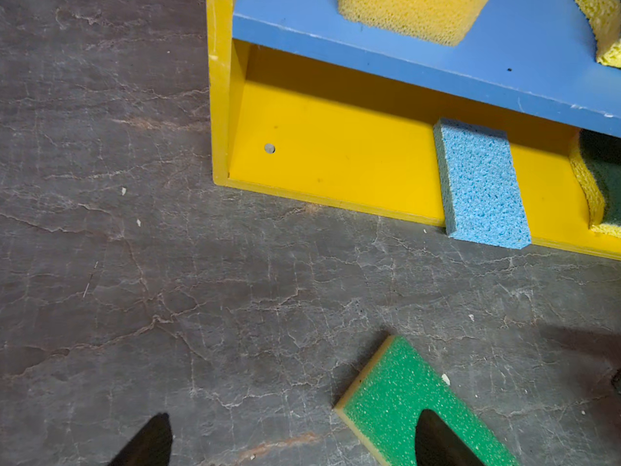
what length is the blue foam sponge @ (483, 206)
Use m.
0.119

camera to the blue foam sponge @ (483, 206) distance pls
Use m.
0.297

